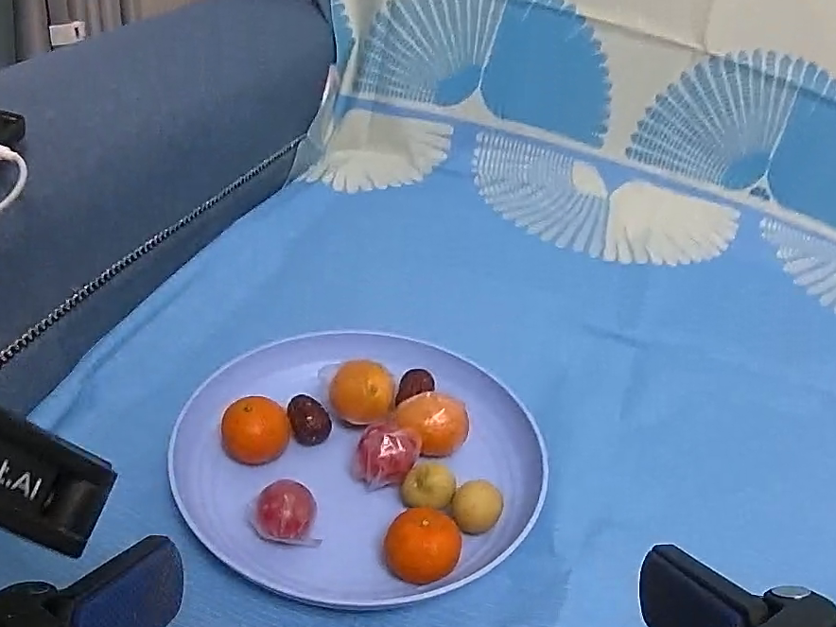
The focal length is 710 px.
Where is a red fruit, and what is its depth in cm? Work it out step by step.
Position in the image: (284, 508)
Edge pixels: (278, 542), (291, 480)
Size in pixels = √((291 − 278)² + (542 − 480)²) = 63 px
True size ≈ 3.1 cm
Distance = focal length × true size ÷ size in pixels = 710 × 3.1 ÷ 63 = 34.9 cm
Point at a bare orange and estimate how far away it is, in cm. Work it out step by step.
Position in the image: (420, 547)
Edge pixels: (383, 546), (461, 546)
Size in pixels = 461 − 383 = 78 px
True size ≈ 3.6 cm
Distance = focal length × true size ÷ size in pixels = 710 × 3.6 ÷ 78 = 32.8 cm
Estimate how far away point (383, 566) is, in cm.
33.3
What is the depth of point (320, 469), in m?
0.38
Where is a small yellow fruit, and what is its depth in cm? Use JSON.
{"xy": [478, 499], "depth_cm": 34.6}
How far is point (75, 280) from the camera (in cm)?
41.5
